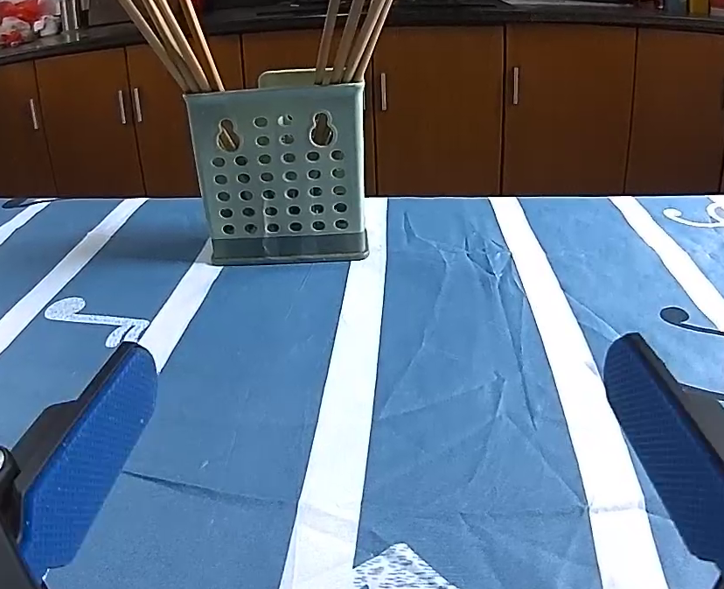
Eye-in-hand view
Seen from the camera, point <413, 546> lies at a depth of 0.216 m.
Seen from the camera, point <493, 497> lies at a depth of 0.235 m.
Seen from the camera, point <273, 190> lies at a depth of 0.401 m.
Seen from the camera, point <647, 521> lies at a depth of 0.209 m.
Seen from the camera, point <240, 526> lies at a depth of 0.226 m.
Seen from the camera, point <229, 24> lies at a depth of 1.356 m.
